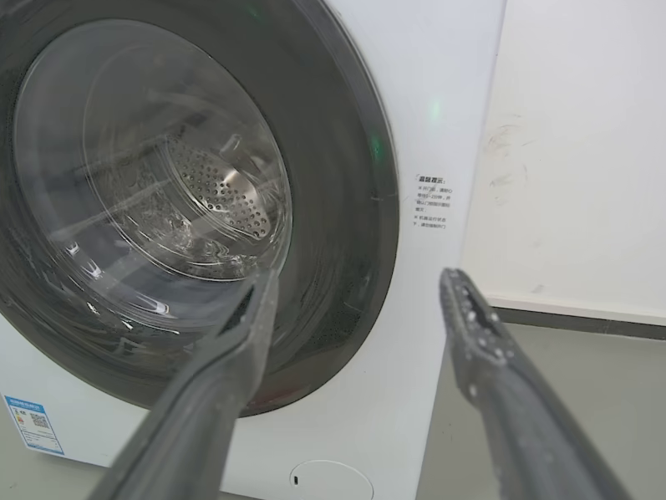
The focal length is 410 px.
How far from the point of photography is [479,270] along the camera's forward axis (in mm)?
998

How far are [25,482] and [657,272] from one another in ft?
4.252

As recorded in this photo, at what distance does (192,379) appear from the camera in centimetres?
8.1

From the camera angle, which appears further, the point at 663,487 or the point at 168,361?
the point at 663,487

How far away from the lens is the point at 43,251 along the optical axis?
0.460 m

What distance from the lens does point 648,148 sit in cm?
80.5

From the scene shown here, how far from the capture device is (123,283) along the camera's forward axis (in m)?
0.493

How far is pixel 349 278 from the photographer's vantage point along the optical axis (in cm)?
35.7

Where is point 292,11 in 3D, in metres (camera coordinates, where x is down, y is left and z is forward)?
(-0.167, 0.028, 0.290)

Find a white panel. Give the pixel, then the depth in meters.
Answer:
[638, 128], 0.796 meters

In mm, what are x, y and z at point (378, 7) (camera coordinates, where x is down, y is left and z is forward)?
(-183, -34, 312)

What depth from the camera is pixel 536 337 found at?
3.198 feet

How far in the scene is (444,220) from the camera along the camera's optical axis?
36.6 cm

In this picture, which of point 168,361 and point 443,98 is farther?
point 168,361

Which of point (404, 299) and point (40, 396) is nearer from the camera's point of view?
point (404, 299)

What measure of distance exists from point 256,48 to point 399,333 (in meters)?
0.290

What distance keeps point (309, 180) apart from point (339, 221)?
42 millimetres

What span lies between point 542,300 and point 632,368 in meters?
0.236
